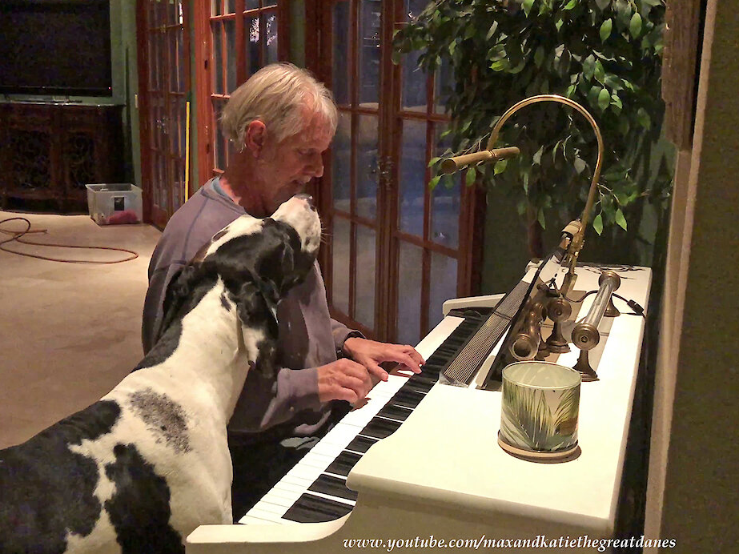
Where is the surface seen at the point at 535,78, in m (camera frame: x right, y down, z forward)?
(0.44, -0.53, 2.08)

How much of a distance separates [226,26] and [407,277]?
2.60 m

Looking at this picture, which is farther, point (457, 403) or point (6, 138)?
point (6, 138)

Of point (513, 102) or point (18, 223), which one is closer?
point (513, 102)

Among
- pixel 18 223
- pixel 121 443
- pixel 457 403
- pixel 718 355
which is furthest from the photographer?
pixel 18 223

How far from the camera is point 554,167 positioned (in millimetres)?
2116

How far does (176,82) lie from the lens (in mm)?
6237

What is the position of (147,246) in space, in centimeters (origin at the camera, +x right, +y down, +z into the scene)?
(-181, -24, 639)

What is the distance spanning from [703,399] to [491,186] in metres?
1.68

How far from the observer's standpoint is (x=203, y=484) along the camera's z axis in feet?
4.33

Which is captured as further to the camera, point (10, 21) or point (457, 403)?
point (10, 21)

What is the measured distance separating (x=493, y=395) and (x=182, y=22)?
532 centimetres

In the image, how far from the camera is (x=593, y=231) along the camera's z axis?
2.32m

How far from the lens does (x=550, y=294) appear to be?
1395 mm

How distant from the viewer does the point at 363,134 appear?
3.51 m

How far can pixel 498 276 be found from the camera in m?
2.69

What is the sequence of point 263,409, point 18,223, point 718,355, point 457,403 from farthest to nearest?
point 18,223 → point 263,409 → point 457,403 → point 718,355

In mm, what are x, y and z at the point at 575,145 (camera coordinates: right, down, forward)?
(542, -347, 2066)

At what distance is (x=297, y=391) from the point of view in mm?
1528

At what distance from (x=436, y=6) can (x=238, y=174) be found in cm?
81

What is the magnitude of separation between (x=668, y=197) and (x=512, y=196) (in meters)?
0.49

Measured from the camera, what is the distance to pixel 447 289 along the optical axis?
2.98 metres

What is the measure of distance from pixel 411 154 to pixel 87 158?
5631 millimetres
